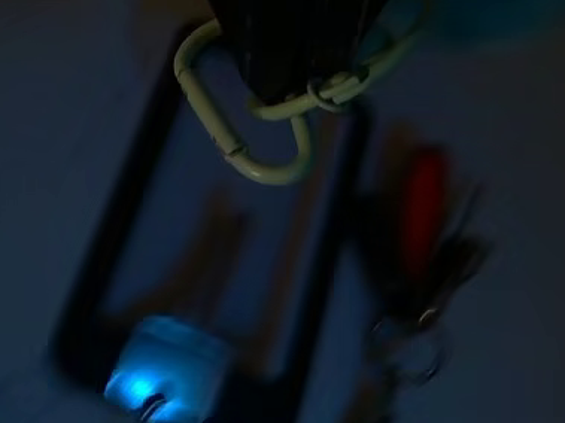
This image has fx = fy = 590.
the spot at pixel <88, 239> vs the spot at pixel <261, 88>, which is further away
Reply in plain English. The spot at pixel <88, 239>, by depth.
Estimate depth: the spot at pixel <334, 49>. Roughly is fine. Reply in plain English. 83 millimeters from the camera.
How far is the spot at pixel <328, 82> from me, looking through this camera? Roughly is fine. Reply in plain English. Maybe 89 millimeters.
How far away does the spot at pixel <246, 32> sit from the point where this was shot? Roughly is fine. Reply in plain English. It's roughly 82 millimeters from the lens.
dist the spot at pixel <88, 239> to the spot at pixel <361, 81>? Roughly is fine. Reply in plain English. Around 70 millimeters.
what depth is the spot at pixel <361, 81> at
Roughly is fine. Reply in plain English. The depth is 94 millimeters.
